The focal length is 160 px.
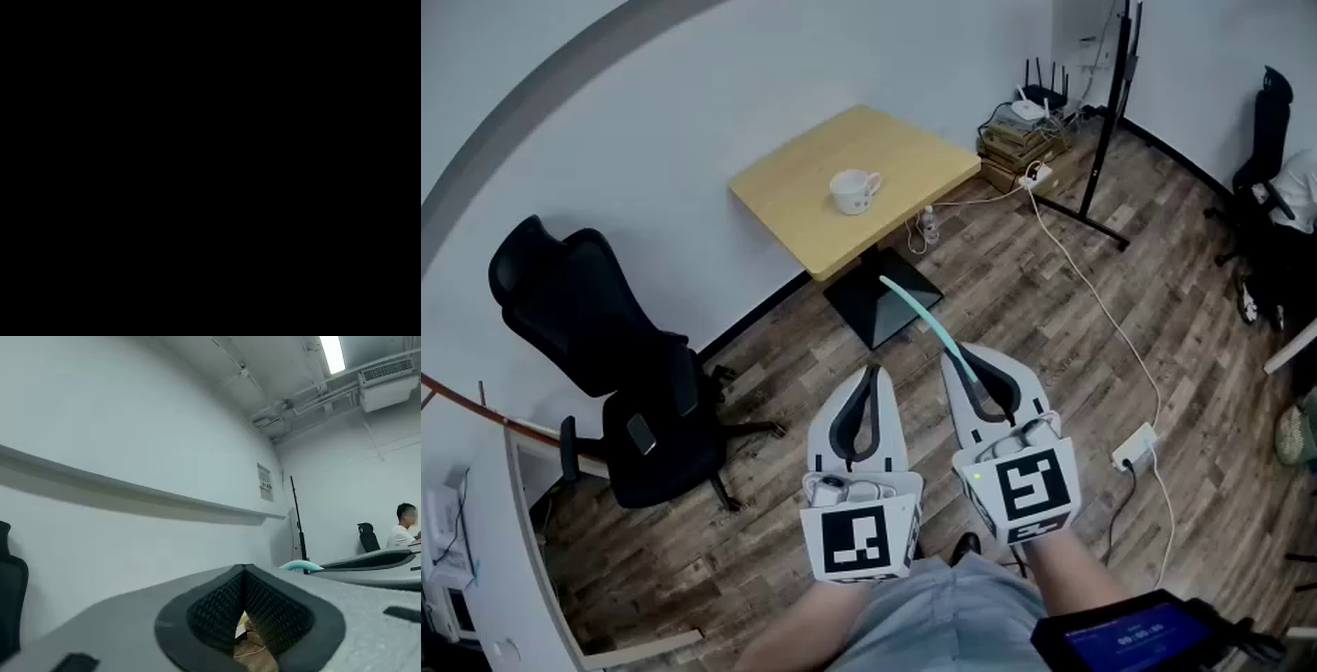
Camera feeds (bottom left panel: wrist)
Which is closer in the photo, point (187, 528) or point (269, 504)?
point (187, 528)

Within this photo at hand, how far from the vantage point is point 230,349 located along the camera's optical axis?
1281 mm

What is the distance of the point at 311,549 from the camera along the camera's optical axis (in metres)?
2.255

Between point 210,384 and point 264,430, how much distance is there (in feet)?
4.539

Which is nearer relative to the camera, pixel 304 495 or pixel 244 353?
pixel 244 353

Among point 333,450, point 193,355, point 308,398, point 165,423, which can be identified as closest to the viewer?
point 165,423

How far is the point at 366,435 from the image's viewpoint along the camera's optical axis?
1.654m

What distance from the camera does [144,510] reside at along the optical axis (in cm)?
112.3

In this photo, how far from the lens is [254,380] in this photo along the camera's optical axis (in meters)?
1.581

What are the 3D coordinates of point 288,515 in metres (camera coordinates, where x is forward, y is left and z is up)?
(2.597, -1.380, -0.227)

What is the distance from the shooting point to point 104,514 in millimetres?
933

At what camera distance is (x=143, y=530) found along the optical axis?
109.1 centimetres

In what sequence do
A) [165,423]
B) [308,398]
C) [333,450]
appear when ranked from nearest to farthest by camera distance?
[165,423]
[308,398]
[333,450]

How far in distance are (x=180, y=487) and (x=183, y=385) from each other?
3.651 feet

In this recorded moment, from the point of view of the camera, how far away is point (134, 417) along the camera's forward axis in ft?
3.269

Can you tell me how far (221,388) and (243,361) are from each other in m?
0.525

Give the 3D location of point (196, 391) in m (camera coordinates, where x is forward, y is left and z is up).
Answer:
(1.513, 0.199, 1.237)

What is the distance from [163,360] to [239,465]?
4.685 feet

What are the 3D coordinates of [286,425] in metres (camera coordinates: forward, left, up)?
(2.434, -1.347, 1.434)

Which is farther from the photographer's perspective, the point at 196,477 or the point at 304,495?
the point at 304,495

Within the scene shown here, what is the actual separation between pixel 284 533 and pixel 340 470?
4.699ft

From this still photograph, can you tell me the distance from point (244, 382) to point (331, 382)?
1443 mm

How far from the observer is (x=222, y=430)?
1712mm
